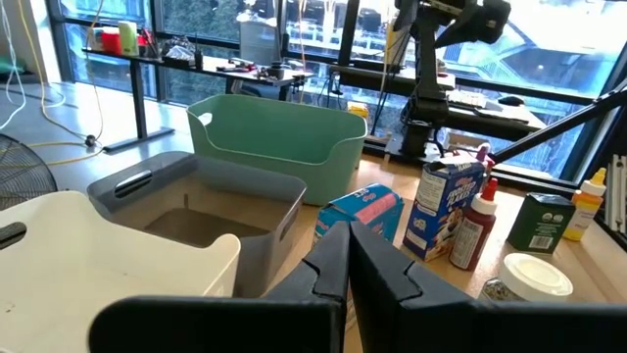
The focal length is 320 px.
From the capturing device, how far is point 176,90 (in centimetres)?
356.9

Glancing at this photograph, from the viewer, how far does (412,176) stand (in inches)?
26.50

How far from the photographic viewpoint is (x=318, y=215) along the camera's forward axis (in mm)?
248

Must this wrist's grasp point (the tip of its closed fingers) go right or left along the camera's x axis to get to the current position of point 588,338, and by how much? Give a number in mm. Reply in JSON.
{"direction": "right", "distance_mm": 20}

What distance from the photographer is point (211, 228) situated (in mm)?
408

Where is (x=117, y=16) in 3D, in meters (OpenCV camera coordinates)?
(-2.260, -1.853, 3.556)

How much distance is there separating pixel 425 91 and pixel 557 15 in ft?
9.98

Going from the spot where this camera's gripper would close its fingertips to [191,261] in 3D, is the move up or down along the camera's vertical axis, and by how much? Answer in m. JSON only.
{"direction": "down", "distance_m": 0.054}

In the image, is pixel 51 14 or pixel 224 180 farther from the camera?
pixel 51 14

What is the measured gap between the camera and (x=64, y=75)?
12.367 feet

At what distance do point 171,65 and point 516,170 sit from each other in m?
2.02

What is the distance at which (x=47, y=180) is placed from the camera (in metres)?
1.34

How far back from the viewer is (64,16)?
356.2 centimetres

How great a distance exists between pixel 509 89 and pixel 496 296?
3.40 metres

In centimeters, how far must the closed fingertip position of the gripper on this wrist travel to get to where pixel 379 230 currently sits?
16.0

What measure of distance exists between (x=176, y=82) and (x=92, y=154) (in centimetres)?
144.0

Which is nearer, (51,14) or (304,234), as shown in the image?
(304,234)

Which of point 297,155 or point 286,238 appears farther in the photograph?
point 297,155

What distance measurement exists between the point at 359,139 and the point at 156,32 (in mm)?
3985

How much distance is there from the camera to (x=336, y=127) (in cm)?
59.3

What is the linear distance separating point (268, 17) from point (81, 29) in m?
2.19

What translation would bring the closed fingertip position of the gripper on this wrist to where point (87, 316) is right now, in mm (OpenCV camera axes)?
(-205, 97, 157)

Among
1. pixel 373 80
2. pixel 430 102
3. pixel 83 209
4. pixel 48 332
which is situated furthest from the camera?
pixel 373 80

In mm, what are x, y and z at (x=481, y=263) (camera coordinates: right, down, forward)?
(219, 110, 417)

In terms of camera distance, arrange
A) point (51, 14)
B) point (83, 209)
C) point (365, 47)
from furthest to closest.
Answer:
point (51, 14)
point (365, 47)
point (83, 209)

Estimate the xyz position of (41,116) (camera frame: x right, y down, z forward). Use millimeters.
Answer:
(-2612, -604, 2982)

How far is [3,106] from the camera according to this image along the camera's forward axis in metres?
3.07
